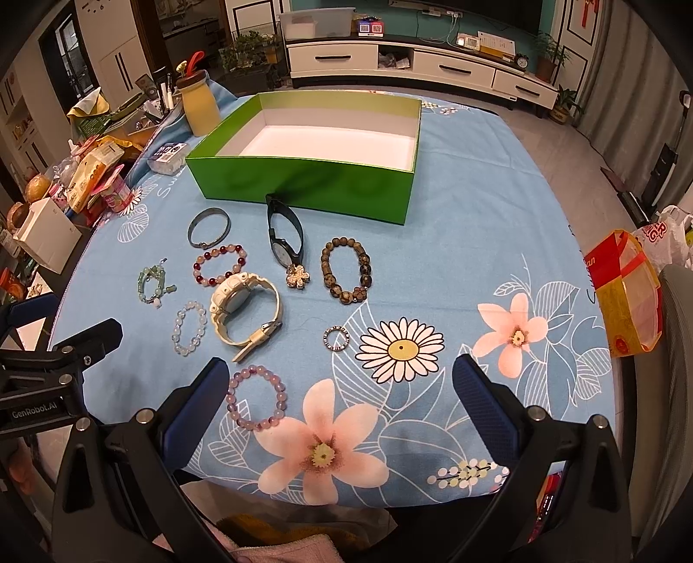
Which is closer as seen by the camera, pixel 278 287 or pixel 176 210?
pixel 278 287

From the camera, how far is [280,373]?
0.216 metres

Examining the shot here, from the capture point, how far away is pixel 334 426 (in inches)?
7.57

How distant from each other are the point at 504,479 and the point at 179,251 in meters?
0.426

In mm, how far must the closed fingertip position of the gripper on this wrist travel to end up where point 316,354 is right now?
101

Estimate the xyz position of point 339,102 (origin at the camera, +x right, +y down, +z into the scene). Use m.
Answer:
(-0.005, -0.285, 0.357)

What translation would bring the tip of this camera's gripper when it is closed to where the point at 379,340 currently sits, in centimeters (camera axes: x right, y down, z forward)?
(3.1, 1.4, 9.9)

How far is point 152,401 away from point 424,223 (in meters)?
0.354

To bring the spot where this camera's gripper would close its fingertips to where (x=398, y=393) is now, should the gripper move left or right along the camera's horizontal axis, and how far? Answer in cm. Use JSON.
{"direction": "right", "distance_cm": 4.5}

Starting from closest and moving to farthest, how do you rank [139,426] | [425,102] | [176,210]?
[139,426] < [176,210] < [425,102]

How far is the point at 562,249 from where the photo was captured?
0.883 ft

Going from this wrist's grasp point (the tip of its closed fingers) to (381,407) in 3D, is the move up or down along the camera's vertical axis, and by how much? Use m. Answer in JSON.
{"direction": "down", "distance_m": 0.066}

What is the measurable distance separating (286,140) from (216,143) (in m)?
0.120

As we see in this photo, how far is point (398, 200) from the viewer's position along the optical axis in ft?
0.848

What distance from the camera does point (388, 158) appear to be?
1.149 feet

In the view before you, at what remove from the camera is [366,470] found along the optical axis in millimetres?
173

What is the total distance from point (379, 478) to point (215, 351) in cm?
18.3

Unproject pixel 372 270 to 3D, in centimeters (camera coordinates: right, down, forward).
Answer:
(3.0, -1.2, 26.3)

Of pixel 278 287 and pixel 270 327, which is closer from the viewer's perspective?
pixel 270 327

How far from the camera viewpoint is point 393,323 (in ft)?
0.769

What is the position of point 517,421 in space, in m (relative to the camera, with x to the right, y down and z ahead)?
(0.054, 0.043, 0.060)

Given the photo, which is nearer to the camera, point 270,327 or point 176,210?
point 270,327

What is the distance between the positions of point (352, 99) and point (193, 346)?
1.319ft

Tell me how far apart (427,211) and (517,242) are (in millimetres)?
121

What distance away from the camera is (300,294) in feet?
0.828

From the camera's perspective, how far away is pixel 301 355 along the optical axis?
223mm

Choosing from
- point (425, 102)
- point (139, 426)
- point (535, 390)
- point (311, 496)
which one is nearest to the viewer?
point (139, 426)
